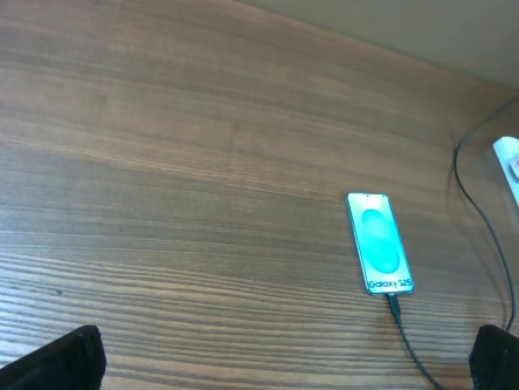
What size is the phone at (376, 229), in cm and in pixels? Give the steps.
Real span ≈ 14.1 cm
Edge pixels: (368, 194), (391, 293)
Span in pixels = √((391 - 368)² + (293 - 194)²) = 102 px
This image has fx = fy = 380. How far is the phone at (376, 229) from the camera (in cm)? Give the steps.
Distance from the camera = focal length × real span / span in pixels = 380 × 14.1 / 102 = 52.5 cm
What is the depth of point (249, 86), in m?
0.570
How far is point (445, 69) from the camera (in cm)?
79.3
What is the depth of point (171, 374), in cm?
35.7
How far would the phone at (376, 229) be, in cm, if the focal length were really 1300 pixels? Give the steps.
Distance from the camera = focal length × real span / span in pixels = 1300 × 14.1 / 102 = 179.7 cm
